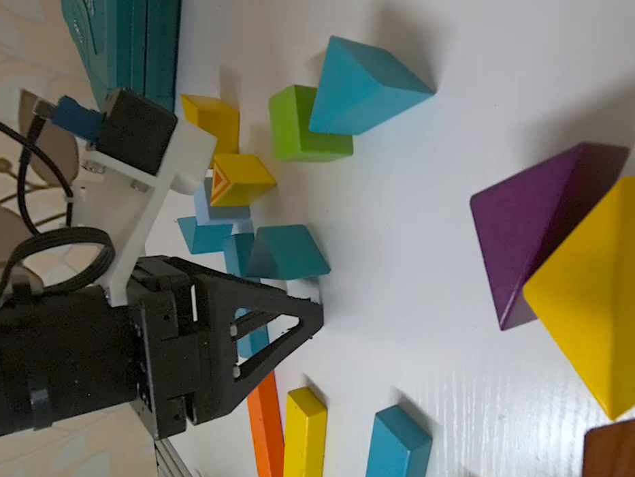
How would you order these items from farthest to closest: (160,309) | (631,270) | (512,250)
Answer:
(160,309)
(512,250)
(631,270)

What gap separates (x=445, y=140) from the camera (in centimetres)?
17.6

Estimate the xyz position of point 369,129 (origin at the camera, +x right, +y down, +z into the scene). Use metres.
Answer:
(0.026, -0.046, 0.217)

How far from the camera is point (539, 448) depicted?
147 mm

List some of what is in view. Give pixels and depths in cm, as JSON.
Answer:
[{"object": "yellow wedge", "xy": [606, 295], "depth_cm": 10.0}, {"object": "purple wedge", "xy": [527, 224], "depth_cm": 11.8}]

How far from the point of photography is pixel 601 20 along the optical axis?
4.80 inches

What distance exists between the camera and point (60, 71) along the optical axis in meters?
0.69

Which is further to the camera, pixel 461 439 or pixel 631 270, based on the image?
pixel 461 439

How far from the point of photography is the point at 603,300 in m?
0.10

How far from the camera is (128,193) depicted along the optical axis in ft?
0.83

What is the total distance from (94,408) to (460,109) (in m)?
0.21

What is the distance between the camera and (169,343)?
0.779ft

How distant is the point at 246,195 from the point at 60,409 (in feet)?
0.49

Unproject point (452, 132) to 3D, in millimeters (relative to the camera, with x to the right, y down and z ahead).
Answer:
(52, -38, 173)

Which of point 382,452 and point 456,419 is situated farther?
point 382,452

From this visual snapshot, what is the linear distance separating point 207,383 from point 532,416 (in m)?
0.17

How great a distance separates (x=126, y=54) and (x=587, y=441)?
0.45 meters

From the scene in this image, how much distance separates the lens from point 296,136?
0.23 metres
